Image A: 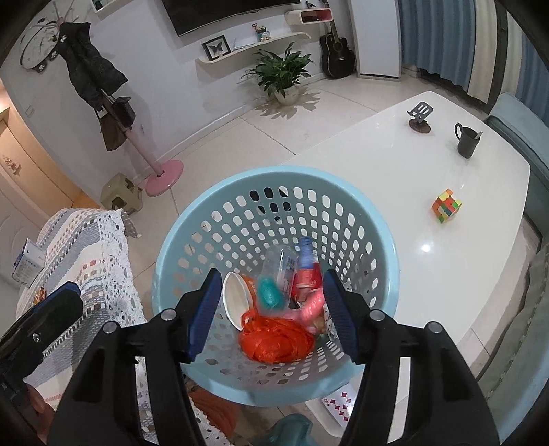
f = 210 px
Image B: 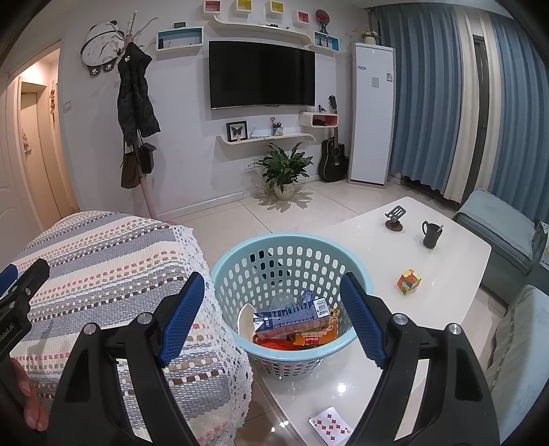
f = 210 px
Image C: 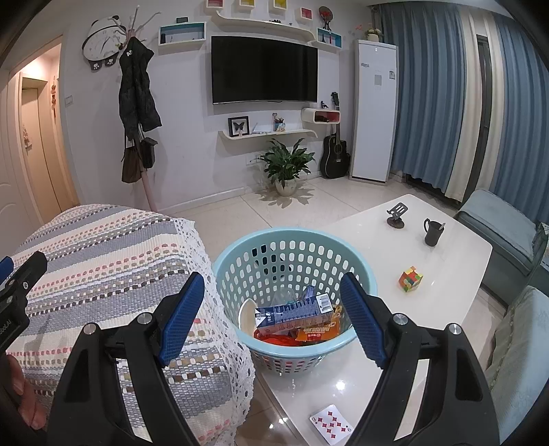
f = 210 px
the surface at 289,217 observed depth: 171.3 cm.
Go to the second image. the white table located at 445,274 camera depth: 60.4 cm.
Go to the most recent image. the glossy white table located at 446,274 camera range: 59.4 cm.
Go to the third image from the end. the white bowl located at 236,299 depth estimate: 33.5 cm.
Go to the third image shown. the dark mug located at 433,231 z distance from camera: 71.8 cm.
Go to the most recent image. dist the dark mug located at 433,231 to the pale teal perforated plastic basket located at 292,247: 70.0 cm.
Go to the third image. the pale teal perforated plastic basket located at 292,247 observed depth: 44.4 cm.
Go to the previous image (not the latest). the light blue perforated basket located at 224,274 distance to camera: 36.7 cm.
